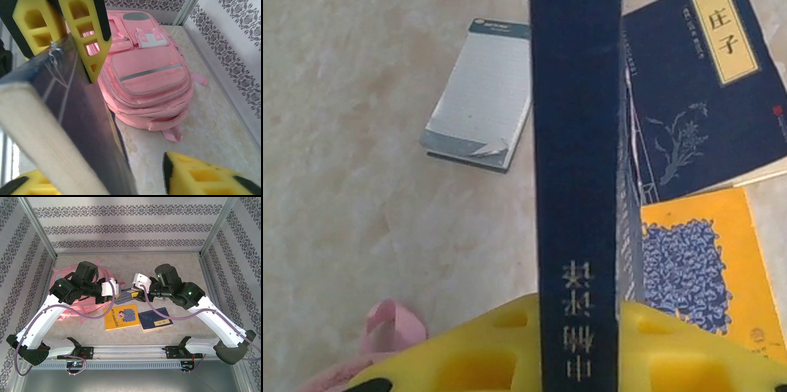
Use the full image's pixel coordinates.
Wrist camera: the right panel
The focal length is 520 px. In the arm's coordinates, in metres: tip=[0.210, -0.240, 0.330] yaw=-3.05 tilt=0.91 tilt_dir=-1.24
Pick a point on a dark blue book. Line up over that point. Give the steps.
Dark blue book: at (576, 81)
Where the gripper would land: (710, 361)
Offset right in the picture ≈ 0.015 m (measured in the arm's xy plane; from this camera angle, the point appears left of the landing spot)
Offset up in the picture ≈ 0.019 m
Picture right, in the arm's axes = (cos(yaw), sin(yaw)) = (cos(-3.05), sin(-3.05)) = (-0.996, -0.091)
Picture up, in the arm's axes = (-sin(yaw), cos(yaw)) = (0.091, -0.996)
Move = offset right · picture right + offset up · picture up = 0.015 · (-0.996, -0.091) + 0.019 · (0.091, -0.996) = (-0.013, -0.020) m
New position = tip + move = (0.210, -0.240) + (-0.013, -0.020) = (0.197, -0.260) m
Length of the move = √((-0.013)² + (-0.020)²) = 0.024 m
Lined up already (within 0.02 m)? 0.024 ≥ 0.02, so no
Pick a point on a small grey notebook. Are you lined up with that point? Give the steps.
Small grey notebook: at (481, 91)
Where the gripper would land: (710, 361)
Offset right in the picture ≈ -0.193 m
Offset up in the picture ≈ 0.239 m
Picture right, in the arm's axes = (cos(yaw), sin(yaw)) = (cos(-3.05), sin(-3.05)) = (-0.996, -0.091)
Picture up, in the arm's axes = (-sin(yaw), cos(yaw)) = (0.091, -0.996)
Move = offset right · picture right + offset up · picture up = -0.193 · (-0.996, -0.091) + 0.239 · (0.091, -0.996) = (0.214, -0.220) m
New position = tip + move = (0.210, -0.240) + (0.214, -0.220) = (0.424, -0.460) m
Length of the move = √(0.214² + (-0.220)²) = 0.307 m
Lined up (within 0.02 m)? 0.307 ≥ 0.02, so no
